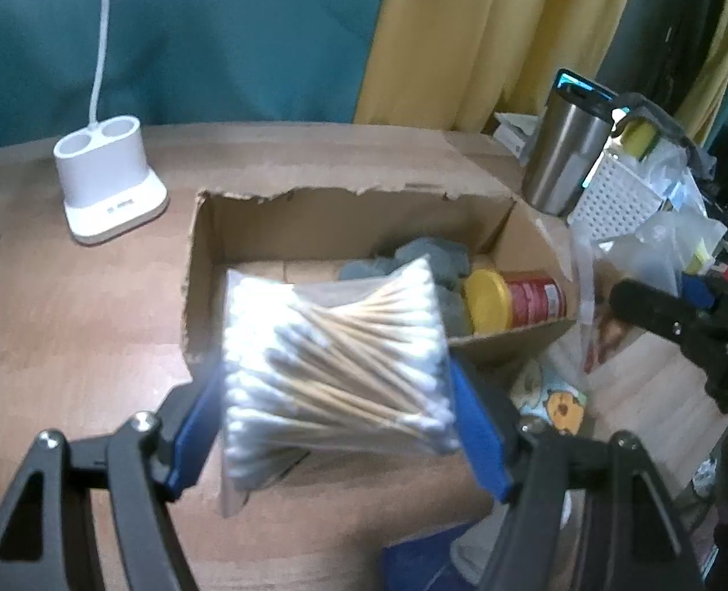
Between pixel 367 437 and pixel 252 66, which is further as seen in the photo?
pixel 252 66

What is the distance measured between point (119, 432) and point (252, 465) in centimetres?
3.5

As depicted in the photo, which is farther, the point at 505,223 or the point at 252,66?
the point at 252,66

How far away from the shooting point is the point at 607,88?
37.5 centimetres

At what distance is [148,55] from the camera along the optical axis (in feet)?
0.96

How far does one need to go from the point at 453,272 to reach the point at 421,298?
14.1cm

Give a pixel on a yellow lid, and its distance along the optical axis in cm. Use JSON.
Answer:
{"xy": [485, 301], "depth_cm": 23.3}

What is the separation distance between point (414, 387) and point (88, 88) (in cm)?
50.6

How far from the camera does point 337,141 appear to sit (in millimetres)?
425

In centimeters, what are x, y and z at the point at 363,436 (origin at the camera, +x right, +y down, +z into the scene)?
(0.0, 4.1, 9.6)

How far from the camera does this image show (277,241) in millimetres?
250

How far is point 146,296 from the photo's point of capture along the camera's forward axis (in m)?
0.22

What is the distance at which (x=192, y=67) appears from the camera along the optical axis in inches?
12.95

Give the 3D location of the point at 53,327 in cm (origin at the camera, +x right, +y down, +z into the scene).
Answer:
(-22.7, 3.1, 18.4)

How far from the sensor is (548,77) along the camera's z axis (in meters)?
0.46

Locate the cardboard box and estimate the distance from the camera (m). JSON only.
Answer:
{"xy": [338, 220], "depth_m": 0.251}

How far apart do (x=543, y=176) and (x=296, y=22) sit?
357 millimetres

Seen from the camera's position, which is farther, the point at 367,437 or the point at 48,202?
the point at 48,202

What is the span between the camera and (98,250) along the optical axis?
0.24 m
